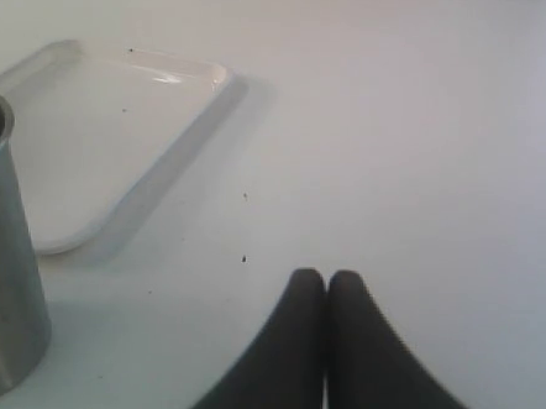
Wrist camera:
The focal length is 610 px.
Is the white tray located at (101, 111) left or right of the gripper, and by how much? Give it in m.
left: 0.170

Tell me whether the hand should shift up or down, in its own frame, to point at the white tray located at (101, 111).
down

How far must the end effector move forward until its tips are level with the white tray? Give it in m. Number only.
0.374

